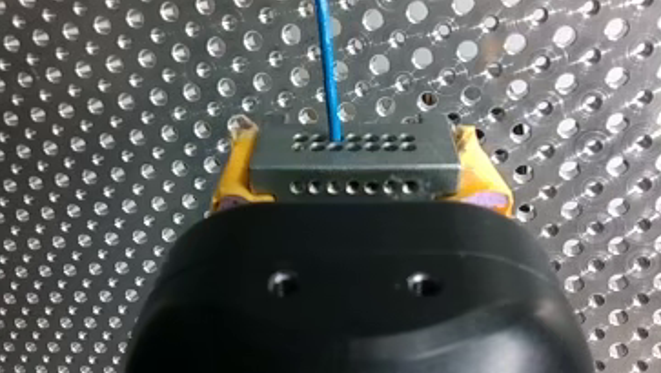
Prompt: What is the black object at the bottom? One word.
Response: Gripper

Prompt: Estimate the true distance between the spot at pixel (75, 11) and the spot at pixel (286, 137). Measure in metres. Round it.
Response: 0.22 m.

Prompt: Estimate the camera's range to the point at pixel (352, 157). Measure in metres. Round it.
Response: 0.11 m.

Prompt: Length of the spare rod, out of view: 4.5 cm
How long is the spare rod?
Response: The spare rod is 4.5 cm long.

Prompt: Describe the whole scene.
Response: A shiny metal surface covered in round holes fills the background. A black rounded gripper body is at the bottom, with yellow-orange fingers on either side of a grey block with rows of holes. A thin blue cable-like strand runs from the block to the top edge of the picture.

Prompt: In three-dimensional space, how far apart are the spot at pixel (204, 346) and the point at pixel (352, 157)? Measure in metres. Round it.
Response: 0.06 m.

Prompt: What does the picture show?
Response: A grey block with rows of holes sits between two yellow-orange gripper fingers above a perforated metal surface.

